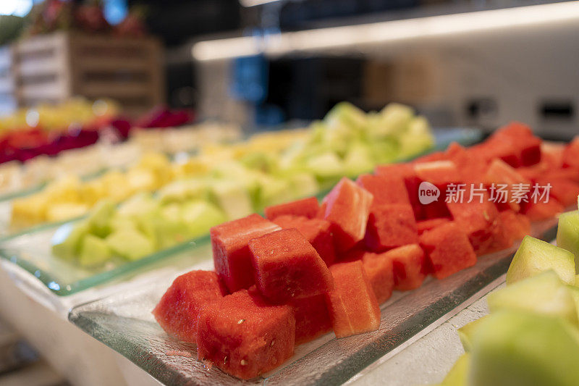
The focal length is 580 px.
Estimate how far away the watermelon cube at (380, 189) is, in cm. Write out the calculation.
Edge pixels: (357, 183), (404, 182)
Real size ≈ 2.1 cm
Size in pixels = √((404 - 357)² + (183 - 182)²) = 47 px
Depth = focal length × real size / size in pixels = 580 × 2.1 / 47 = 25.9 cm
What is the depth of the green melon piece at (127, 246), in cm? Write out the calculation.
Edge pixels: (107, 243), (154, 243)
Real size ≈ 2.5 cm
Size in pixels = 154 - 107 = 47 px
Depth = focal length × real size / size in pixels = 580 × 2.5 / 47 = 30.9 cm
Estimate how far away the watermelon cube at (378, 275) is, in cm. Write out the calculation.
Edge pixels: (366, 253), (383, 303)
Real size ≈ 2.1 cm
Size in pixels = √((383 - 366)² + (303 - 253)²) = 53 px
Depth = focal length × real size / size in pixels = 580 × 2.1 / 53 = 23.0 cm
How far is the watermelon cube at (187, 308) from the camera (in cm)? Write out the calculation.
Edge pixels: (212, 270), (172, 336)
Real size ≈ 2.8 cm
Size in pixels = √((212 - 172)² + (336 - 270)²) = 77 px
Depth = focal length × real size / size in pixels = 580 × 2.8 / 77 = 21.1 cm
